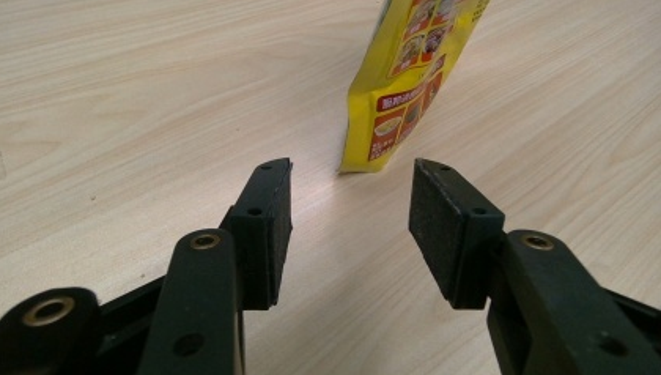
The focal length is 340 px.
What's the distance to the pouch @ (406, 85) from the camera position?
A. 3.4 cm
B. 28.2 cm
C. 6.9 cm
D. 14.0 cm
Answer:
D. 14.0 cm
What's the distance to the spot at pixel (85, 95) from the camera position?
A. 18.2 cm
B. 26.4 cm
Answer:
A. 18.2 cm
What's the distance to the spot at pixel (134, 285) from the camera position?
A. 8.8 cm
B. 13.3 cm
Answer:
B. 13.3 cm
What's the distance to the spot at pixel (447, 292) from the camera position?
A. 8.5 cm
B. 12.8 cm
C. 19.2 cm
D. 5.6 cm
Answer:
A. 8.5 cm
